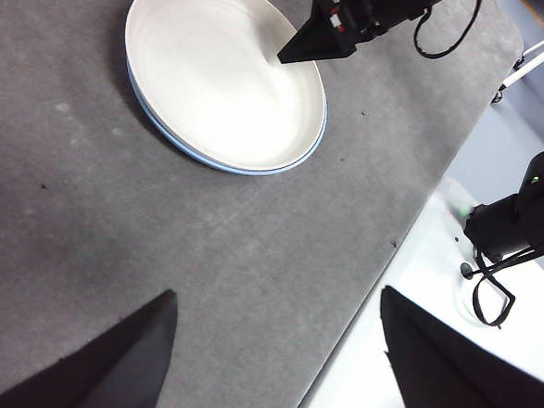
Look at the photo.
The white plate at pixel (x=219, y=69) appears at a camera distance of 42.1 centimetres.
The depth of the black stand at pixel (x=514, y=227) is 43.9 centimetres.
The 3D distance between the white plate at pixel (x=219, y=69) and the black stand at pixel (x=514, y=227) comes to 34.7 centimetres.
In the comparison between the spot at (x=143, y=405) and the spot at (x=386, y=26), the closer to the camera is the spot at (x=143, y=405).
Along the camera's viewing axis, the spot at (x=503, y=251) is 46.5 centimetres out.
The spot at (x=169, y=323) is at a depth of 11.5 centimetres.
